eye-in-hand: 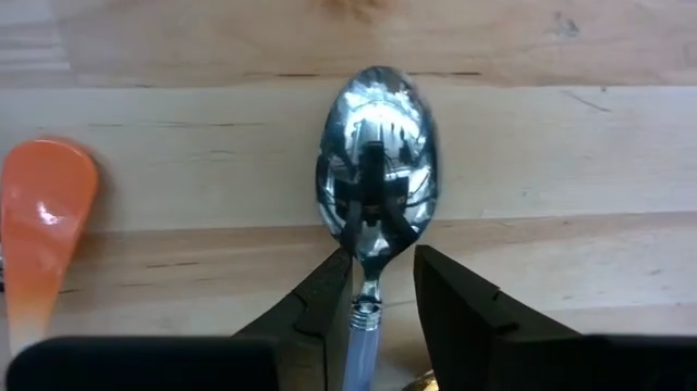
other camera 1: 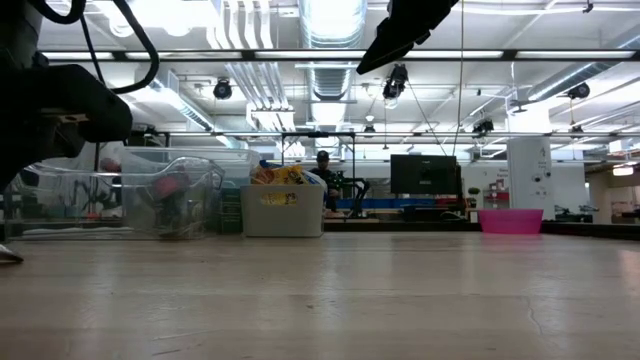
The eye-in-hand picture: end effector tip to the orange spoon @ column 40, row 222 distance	9.6 centimetres.
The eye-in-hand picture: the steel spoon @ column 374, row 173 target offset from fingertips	Left by 0.4 centimetres / up by 3.0 centimetres / back by 0.9 centimetres.
